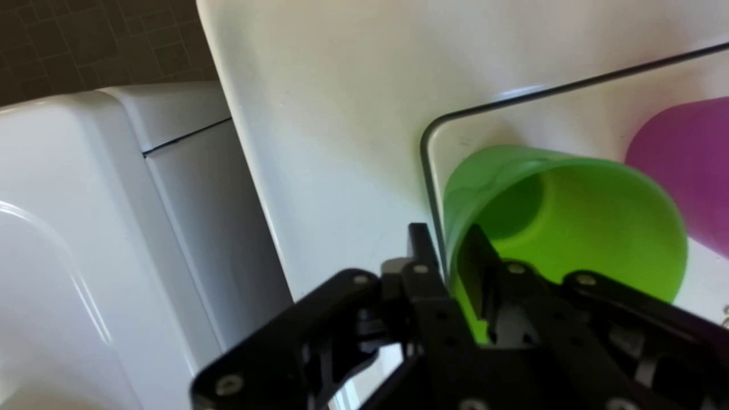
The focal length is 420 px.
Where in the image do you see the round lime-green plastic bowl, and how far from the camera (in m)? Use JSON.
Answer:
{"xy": [598, 221], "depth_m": 0.179}

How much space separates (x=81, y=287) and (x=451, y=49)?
0.221m

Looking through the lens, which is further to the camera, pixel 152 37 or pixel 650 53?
pixel 152 37

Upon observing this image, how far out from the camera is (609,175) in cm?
15.8

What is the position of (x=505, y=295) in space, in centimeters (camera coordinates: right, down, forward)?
(3.9, 2.6, 11.9)

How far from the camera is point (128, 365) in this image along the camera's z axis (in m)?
0.234

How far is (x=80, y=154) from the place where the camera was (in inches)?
7.68

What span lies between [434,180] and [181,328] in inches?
6.32

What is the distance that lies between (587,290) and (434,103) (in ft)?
0.383

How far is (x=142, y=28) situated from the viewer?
1017mm

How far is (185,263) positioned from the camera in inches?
9.75

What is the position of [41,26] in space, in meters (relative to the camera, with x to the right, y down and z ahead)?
(-0.781, -0.432, 1.004)

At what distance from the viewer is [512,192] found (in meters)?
0.217

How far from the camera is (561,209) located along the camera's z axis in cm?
20.4

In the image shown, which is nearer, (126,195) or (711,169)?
(711,169)

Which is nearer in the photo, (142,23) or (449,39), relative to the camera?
(449,39)

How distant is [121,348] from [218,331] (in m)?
0.057

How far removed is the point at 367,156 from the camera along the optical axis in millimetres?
207
